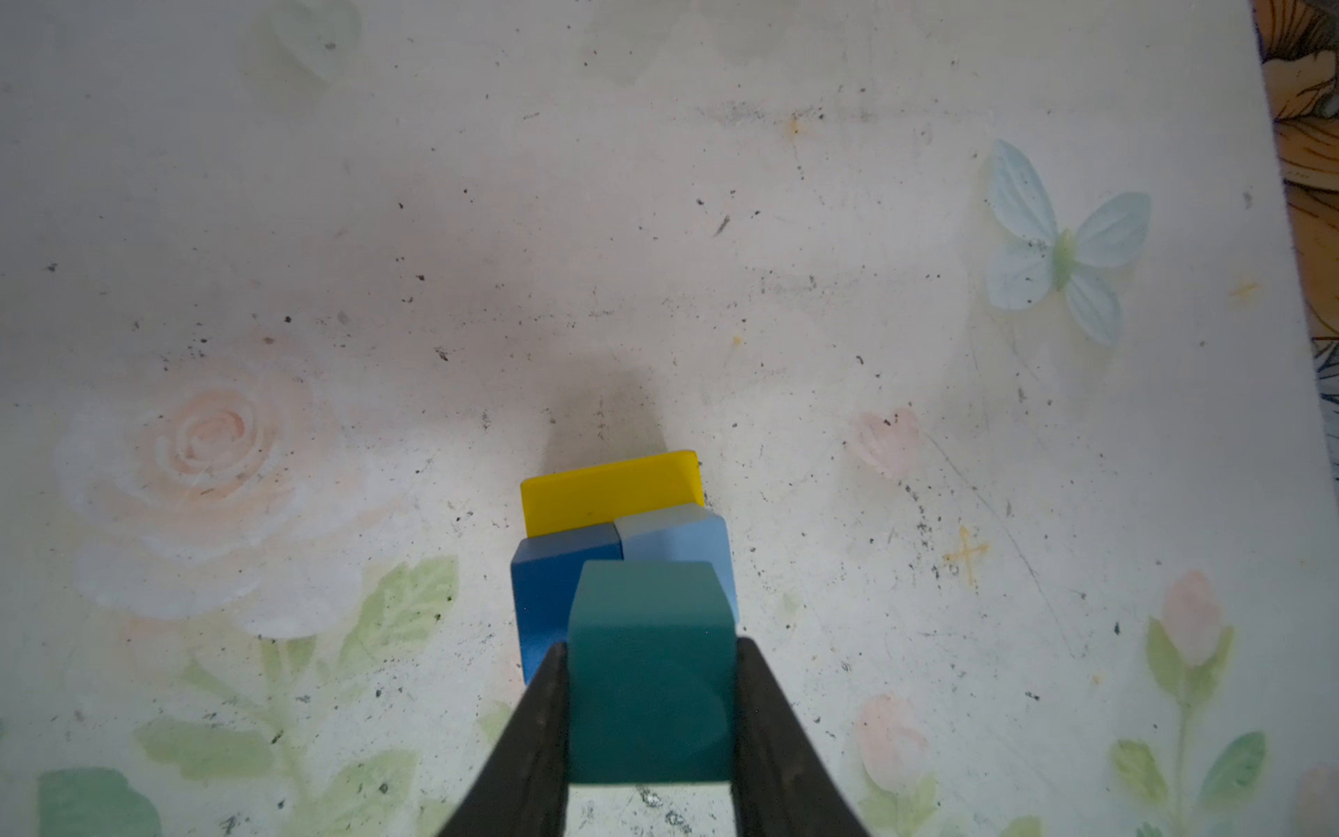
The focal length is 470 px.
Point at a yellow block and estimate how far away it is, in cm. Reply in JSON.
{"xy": [593, 495], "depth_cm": 15.7}
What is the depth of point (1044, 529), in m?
0.238
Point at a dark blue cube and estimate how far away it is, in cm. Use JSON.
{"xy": [551, 559], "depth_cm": 12.4}
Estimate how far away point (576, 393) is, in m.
0.202
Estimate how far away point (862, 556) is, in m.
0.220
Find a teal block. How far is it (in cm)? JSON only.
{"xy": [653, 620], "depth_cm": 8.5}
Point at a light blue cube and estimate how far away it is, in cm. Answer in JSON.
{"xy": [681, 533], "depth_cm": 12.9}
